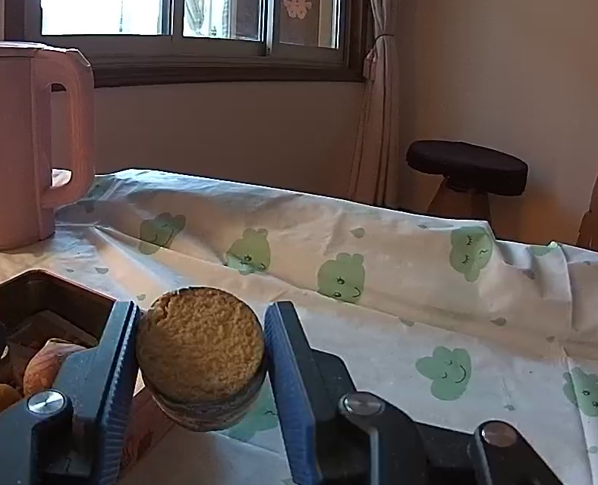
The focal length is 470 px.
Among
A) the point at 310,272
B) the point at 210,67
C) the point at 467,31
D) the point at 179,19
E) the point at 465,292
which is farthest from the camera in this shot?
the point at 467,31

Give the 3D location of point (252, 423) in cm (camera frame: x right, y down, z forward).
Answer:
(-2.4, 10.9, 26.4)

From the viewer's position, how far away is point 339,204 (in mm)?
468

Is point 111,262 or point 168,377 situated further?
point 111,262

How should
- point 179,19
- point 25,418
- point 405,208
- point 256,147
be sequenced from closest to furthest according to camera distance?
point 25,418
point 179,19
point 256,147
point 405,208

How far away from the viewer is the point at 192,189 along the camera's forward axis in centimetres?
48.9

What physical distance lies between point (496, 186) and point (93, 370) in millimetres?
2041

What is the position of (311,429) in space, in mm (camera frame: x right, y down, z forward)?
(3, 32, 76)

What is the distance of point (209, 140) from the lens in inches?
63.35

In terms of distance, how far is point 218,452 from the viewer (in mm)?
239

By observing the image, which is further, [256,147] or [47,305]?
[256,147]

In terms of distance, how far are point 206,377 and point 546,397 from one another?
30.2cm

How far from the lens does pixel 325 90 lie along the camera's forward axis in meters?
2.10

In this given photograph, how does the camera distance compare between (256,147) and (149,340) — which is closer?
(149,340)

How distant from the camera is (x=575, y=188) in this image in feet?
6.93

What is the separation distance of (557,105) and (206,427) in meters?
2.49

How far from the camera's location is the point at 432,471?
7.3 centimetres

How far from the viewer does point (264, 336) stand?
11.6 centimetres

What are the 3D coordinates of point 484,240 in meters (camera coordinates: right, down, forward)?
(0.180, 0.002, 0.424)

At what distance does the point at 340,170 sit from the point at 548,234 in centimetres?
119.9

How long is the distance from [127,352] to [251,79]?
68.09 inches

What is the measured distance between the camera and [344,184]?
245.2 centimetres

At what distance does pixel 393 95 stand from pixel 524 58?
0.76 meters
